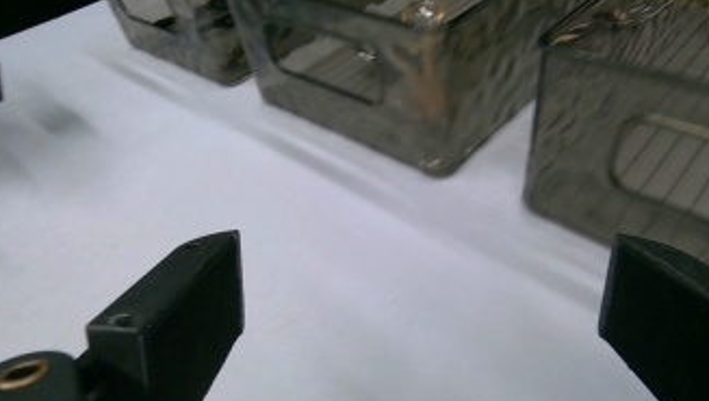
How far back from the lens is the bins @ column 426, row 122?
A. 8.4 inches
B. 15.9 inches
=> A.
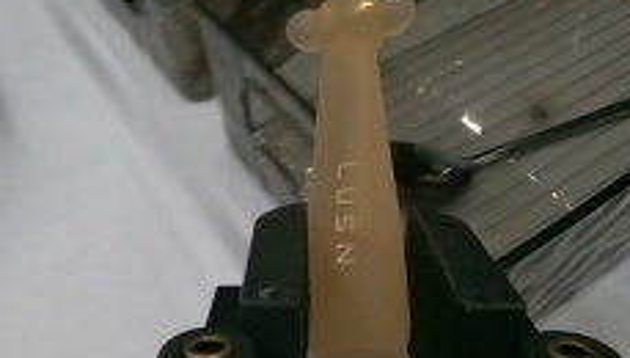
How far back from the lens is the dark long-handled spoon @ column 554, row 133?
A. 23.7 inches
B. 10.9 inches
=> B.
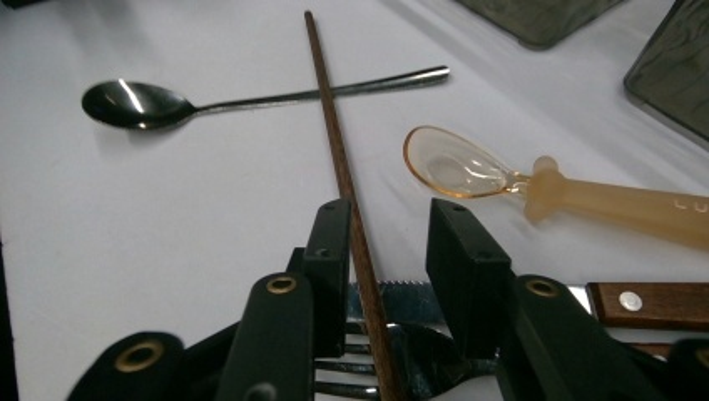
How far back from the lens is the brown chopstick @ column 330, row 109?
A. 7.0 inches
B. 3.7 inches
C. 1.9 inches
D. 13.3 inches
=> A.
